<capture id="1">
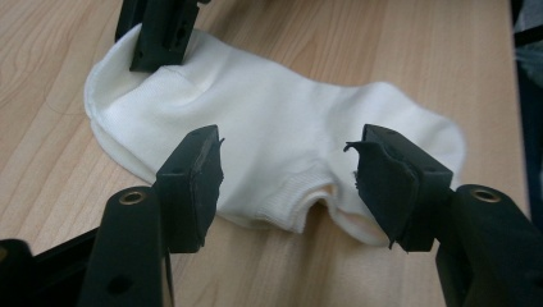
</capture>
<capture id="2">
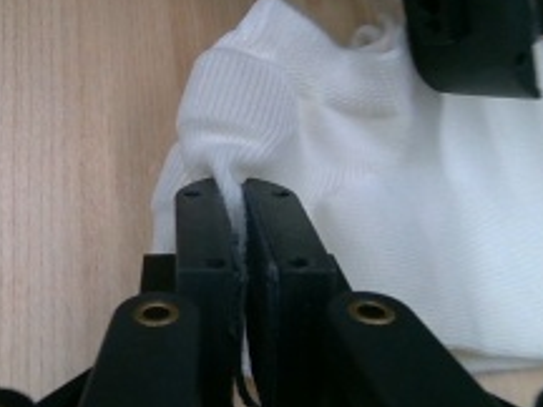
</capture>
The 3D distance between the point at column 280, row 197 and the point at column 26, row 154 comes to 3 inches.
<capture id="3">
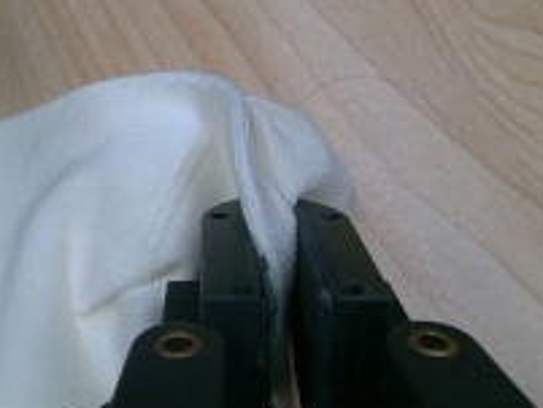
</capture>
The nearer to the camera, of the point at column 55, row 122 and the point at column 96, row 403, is the point at column 96, row 403.
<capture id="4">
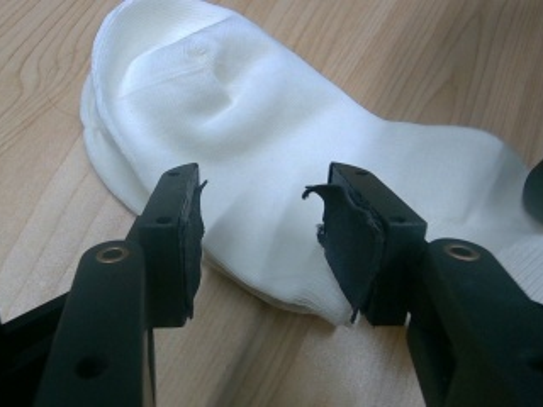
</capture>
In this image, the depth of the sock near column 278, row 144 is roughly 5 inches.
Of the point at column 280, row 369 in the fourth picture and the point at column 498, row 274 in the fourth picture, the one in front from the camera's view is the point at column 498, row 274 in the fourth picture.
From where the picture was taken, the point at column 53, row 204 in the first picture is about 5 inches away.
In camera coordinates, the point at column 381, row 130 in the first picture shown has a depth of 4 inches.
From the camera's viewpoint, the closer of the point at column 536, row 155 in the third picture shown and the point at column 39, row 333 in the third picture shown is the point at column 39, row 333 in the third picture shown.
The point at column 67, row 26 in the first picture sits 7 inches from the camera.
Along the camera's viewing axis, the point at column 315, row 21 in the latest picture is 7 inches out.
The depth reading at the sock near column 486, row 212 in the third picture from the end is 5 inches.
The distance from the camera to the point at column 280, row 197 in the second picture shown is 4 inches.
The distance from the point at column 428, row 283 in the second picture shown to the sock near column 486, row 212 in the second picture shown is 1 inch.
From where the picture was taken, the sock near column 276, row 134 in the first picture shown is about 5 inches away.
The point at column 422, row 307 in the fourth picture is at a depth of 3 inches.
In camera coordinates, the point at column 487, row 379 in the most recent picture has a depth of 2 inches.
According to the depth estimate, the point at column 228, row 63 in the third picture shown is 5 inches from the camera.
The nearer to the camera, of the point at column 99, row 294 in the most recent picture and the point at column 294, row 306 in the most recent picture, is the point at column 99, row 294 in the most recent picture.
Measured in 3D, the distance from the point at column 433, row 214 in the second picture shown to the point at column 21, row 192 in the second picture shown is 4 inches.
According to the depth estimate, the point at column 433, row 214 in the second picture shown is 5 inches from the camera.
